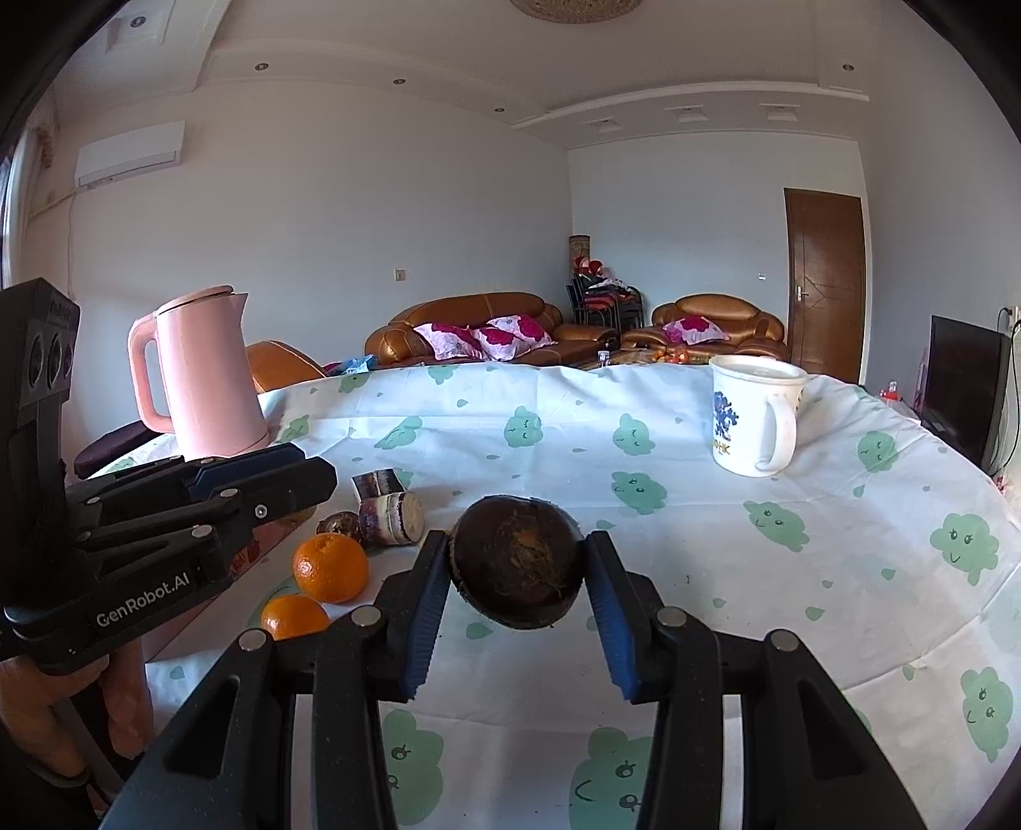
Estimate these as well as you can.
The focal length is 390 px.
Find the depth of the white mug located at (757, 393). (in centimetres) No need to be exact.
28 cm
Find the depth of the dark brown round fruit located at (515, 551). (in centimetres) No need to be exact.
11 cm
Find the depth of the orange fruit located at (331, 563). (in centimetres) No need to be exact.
20 cm
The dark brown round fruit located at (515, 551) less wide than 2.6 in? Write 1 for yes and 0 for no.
1
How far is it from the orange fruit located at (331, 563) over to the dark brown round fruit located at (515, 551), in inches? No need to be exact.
6 in
